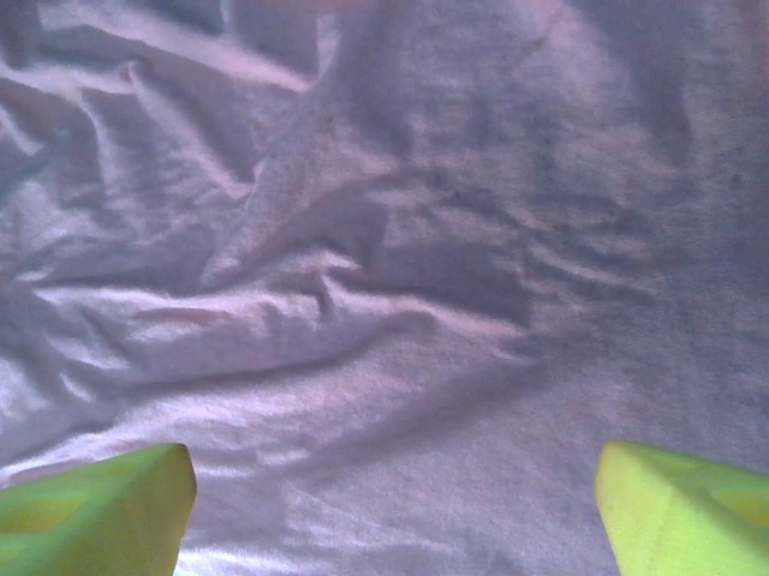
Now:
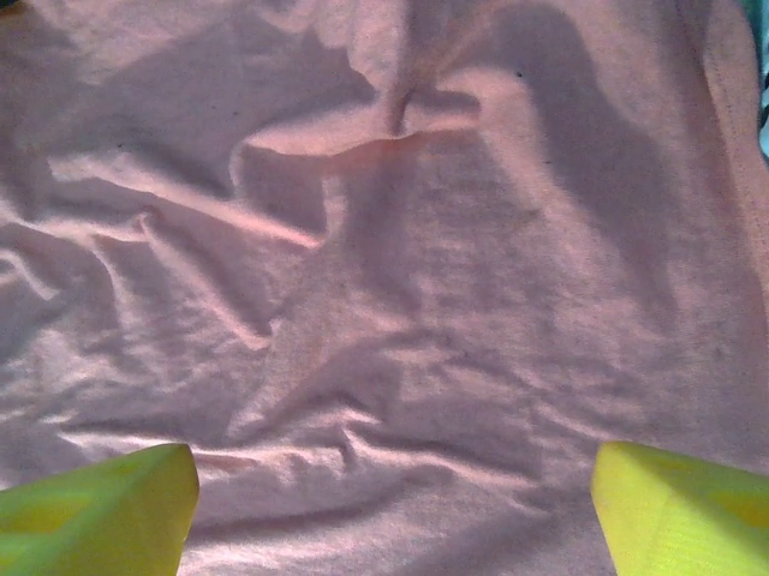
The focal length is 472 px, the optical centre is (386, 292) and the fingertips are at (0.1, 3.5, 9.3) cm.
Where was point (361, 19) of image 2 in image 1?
out of view
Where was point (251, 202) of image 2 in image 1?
[242, 38]
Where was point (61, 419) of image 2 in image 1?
[38, 276]
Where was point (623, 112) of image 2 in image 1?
out of view
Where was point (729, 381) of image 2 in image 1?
[747, 208]
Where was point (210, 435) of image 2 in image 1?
[184, 285]
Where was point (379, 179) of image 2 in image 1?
[375, 14]
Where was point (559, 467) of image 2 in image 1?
[551, 313]
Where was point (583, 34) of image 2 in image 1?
out of view
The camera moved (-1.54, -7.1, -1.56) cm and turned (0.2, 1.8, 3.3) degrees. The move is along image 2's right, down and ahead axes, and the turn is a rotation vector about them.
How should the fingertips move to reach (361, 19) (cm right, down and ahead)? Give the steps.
In image 1: out of view, so can't triangulate
Depth by eye ≈ 23.6 cm
Right of the camera ≈ -1.2 cm
Down from the camera ≈ -13.8 cm
Offset = (right, down, depth) - fingertips = (-1.2, -13.8, 23.6) - (0.1, 3.5, 9.3) = (-1.3, -17.3, 14.3) cm
If I closed now, would that point be between the fingertips? no
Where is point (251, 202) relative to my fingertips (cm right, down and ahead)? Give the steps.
In image 1: (242, 38)
Lens distortion: small
Without the rotation = (242, 38) rotated by (-0.2, -1.8, -3.3) degrees = (211, 47)
Disparity in y = 47 - 202 = -155 px
Pixels from centre = 47 - 292 = -245 px
Depth = (focal length · move down - pixels from centre · move ahead) / disparity = (472 · (-7.1) - (-245) · (-1.56)) / (-155) = (-3351.2 - 382.2) / (-155) = -3733.4 / (-155) = 24.1 cm
Right of the camera = (x - centre x) · depth / focal length = (251 - 386) · 24.1 / 472 = -6.9 cm
Down from the camera = (y - centre y) · depth / focal length = (202 - 292) · 24.1 / 472 = -4.6 cm
Offset = (right, down, depth) - fingertips = (-6.9, -4.6, 24.1) - (0.1, 3.5, 9.3) = (-7.0, -8.1, 14.8) cm
If I closed now, would that point be between the fingertips? no
